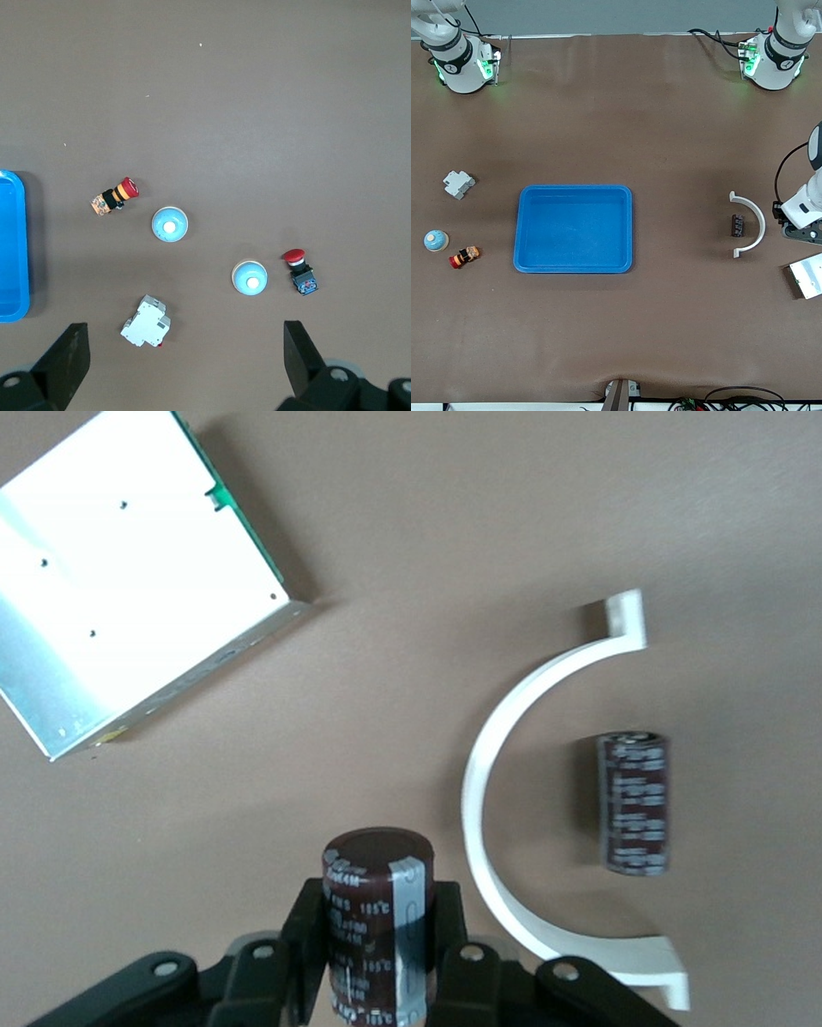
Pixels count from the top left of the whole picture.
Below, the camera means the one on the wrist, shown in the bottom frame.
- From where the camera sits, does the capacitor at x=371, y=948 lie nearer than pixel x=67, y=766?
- yes
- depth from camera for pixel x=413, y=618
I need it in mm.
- 253 mm
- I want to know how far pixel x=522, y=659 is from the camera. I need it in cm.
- 25.3 cm
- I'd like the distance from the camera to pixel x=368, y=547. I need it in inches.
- 9.8 in
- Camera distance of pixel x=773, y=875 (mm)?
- 264 mm
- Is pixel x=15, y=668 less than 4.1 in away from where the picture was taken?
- no
